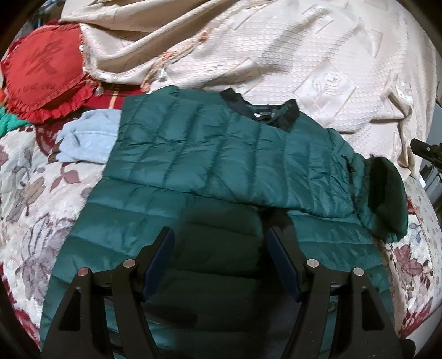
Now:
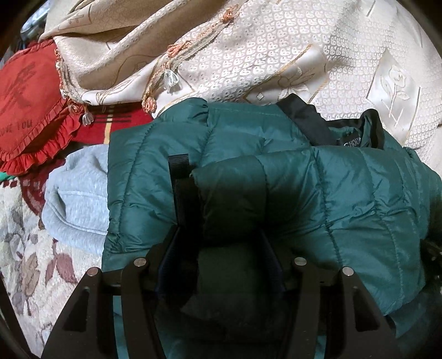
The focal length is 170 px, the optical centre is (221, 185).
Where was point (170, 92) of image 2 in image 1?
[160, 81]
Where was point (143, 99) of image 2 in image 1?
[142, 84]
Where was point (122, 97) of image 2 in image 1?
[129, 80]
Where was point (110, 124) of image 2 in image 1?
[115, 97]
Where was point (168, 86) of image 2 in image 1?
[159, 78]
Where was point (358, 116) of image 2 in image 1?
[281, 103]
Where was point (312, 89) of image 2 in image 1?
[249, 85]
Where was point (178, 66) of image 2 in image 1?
[166, 67]
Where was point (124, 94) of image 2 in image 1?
[130, 79]
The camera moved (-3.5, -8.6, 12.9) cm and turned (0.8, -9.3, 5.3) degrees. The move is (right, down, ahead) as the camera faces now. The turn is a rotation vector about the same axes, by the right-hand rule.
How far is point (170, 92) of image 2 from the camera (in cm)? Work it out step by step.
Match in image 1: (160, 81)
Lens distortion: too large to triangulate
Estimated depth ≈ 19.6 cm
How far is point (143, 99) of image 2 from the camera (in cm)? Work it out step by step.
Match in image 1: (142, 84)
Lens distortion: too large to triangulate
Estimated depth ≈ 19.7 cm
